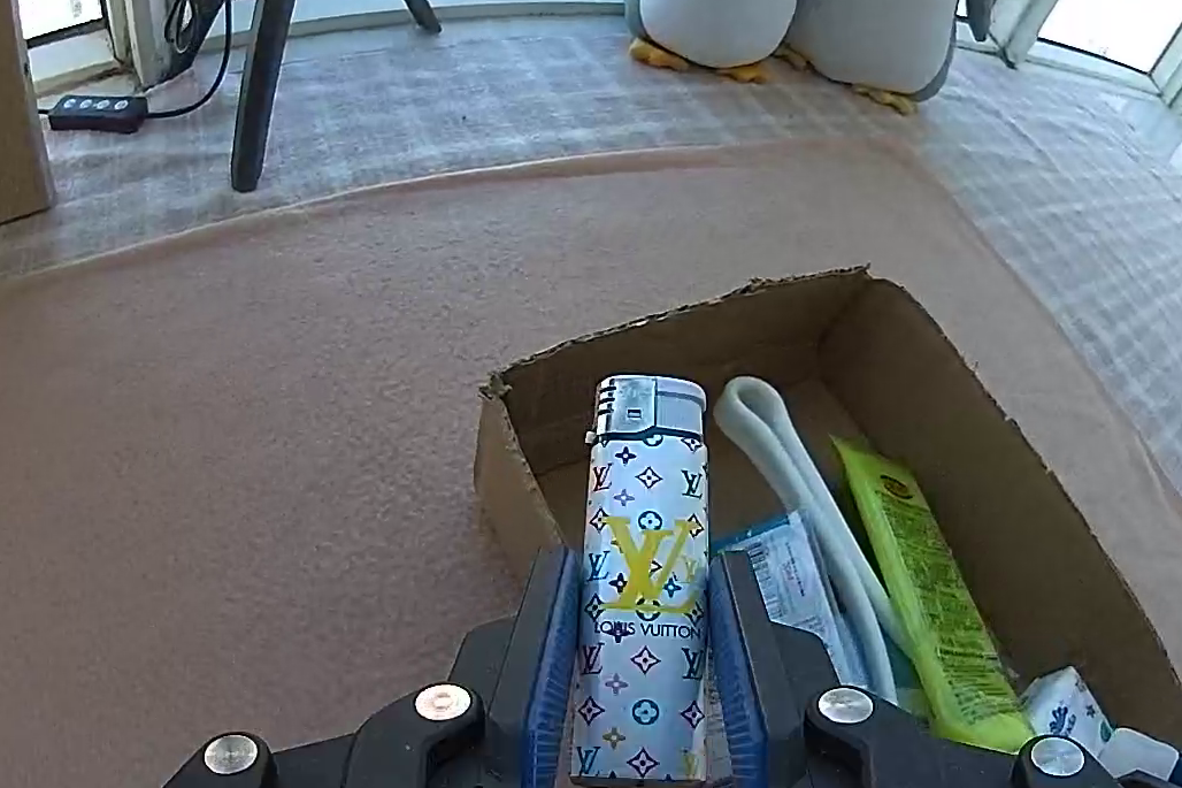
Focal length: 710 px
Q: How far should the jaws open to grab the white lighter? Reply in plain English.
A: 2.1cm or so.
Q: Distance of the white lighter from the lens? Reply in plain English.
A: It's about 11.6cm away.
